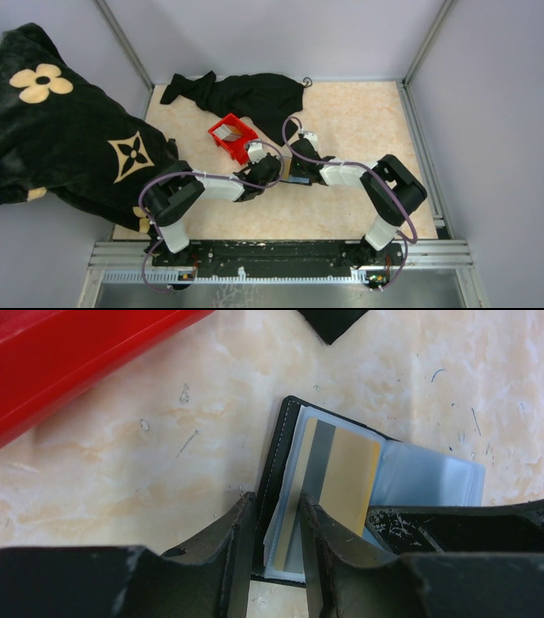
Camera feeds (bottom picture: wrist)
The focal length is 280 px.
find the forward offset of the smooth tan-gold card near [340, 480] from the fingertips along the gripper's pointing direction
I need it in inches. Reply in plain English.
Looking down the gripper's axis, the fingertips are behind the smooth tan-gold card near [340, 480] by 0.6 inches.

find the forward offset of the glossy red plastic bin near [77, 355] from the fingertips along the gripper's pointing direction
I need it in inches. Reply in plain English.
Looking down the gripper's axis, the fingertips are behind the glossy red plastic bin near [77, 355] by 0.4 inches.

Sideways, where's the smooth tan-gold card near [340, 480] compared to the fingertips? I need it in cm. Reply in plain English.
Centering the tool tip on the smooth tan-gold card near [340, 480] calls for a sideways translation of 3.7 centimetres to the right.

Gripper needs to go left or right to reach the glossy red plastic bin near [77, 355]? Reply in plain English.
The glossy red plastic bin near [77, 355] is positioned to the gripper's left.

